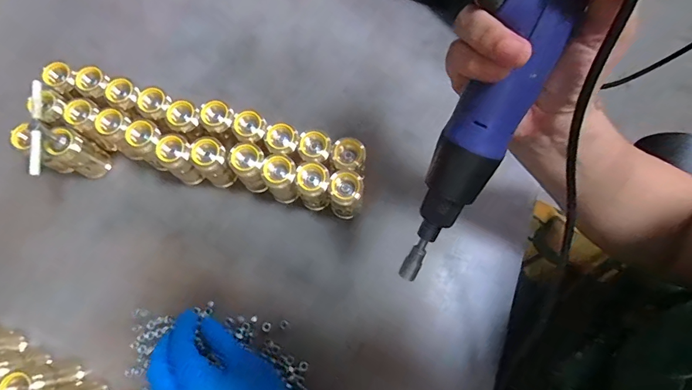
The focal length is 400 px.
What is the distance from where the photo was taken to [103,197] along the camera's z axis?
1.391 ft

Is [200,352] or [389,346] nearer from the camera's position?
[200,352]

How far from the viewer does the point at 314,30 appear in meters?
0.464

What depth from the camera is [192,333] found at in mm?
333

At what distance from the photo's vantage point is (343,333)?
1.271ft

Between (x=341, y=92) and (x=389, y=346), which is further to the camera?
(x=341, y=92)

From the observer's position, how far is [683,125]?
1.165 meters

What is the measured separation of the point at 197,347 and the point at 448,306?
0.230m

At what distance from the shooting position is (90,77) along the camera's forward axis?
0.389 metres

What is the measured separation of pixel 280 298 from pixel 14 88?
373 mm

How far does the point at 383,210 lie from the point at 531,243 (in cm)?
18.5

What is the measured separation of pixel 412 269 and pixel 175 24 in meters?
0.409

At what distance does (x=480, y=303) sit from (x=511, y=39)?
0.271 m

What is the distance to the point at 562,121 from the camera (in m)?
0.238

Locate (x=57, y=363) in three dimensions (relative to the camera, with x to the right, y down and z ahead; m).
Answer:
(-0.269, 0.157, 0.375)

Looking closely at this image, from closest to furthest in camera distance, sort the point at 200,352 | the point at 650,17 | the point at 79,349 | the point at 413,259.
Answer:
the point at 413,259, the point at 200,352, the point at 79,349, the point at 650,17

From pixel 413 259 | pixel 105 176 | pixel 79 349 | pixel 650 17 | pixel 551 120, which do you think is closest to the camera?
pixel 551 120

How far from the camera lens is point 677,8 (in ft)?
4.152

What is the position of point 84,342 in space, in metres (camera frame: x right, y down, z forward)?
(-0.247, 0.140, 0.380)

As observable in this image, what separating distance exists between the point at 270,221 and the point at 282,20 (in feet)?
0.780

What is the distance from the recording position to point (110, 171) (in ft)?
1.411

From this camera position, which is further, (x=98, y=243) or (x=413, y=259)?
(x=98, y=243)

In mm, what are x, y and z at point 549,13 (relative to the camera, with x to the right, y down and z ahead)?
(98, -87, 193)
